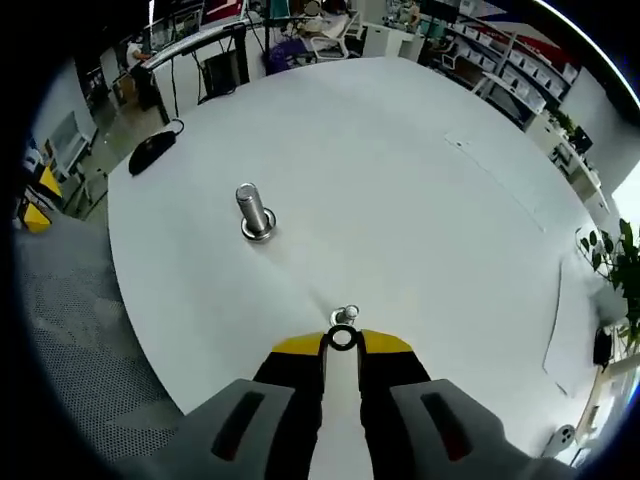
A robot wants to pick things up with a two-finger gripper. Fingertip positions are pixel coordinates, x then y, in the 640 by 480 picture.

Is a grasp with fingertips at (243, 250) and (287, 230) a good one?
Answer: No

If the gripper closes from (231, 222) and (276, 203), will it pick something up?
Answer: Yes

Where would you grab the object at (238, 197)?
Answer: [[233, 221], [274, 204]]

